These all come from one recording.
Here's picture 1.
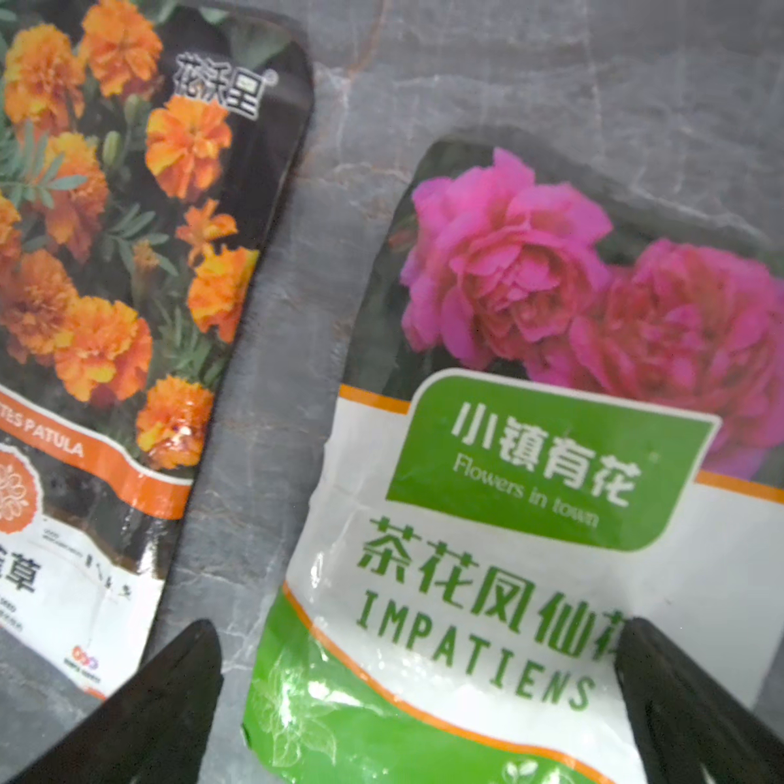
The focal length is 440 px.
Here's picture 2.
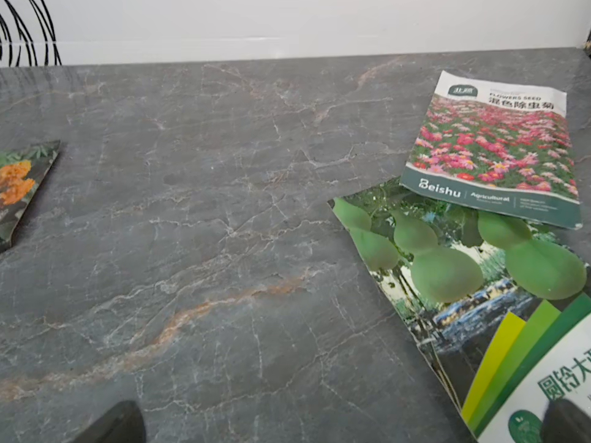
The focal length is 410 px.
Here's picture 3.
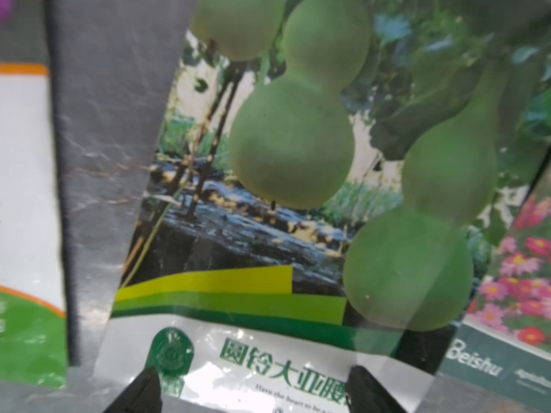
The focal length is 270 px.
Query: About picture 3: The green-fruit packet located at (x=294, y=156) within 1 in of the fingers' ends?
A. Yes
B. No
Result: B
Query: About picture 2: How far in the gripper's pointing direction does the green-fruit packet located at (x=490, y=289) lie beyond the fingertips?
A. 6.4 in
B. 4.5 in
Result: B
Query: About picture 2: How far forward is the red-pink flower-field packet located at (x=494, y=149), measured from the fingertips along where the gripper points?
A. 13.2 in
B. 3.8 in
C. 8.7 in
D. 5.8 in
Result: C
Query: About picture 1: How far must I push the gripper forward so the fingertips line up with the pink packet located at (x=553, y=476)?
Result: 0.4 in
